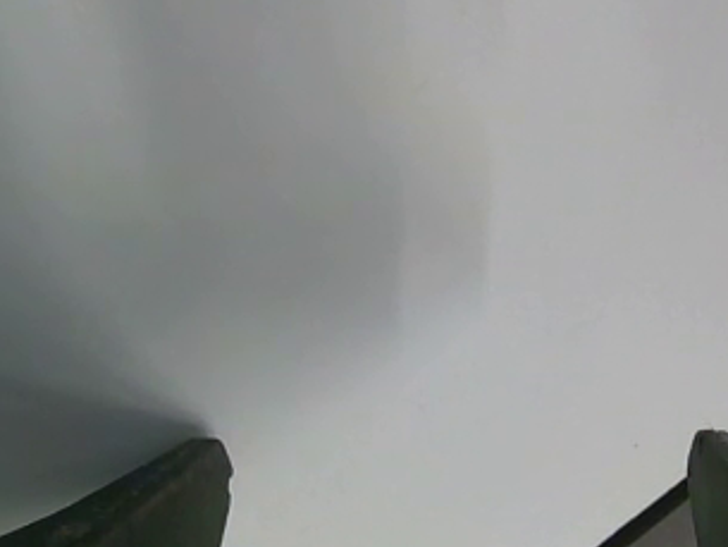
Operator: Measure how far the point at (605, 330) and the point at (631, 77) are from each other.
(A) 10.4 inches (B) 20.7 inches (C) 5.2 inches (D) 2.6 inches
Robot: (D) 2.6 inches
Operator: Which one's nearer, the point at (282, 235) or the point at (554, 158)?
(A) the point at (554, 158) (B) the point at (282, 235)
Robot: (B) the point at (282, 235)
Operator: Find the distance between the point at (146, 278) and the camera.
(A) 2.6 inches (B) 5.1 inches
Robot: (B) 5.1 inches
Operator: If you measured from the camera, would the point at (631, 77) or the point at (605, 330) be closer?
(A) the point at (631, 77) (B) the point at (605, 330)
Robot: (A) the point at (631, 77)
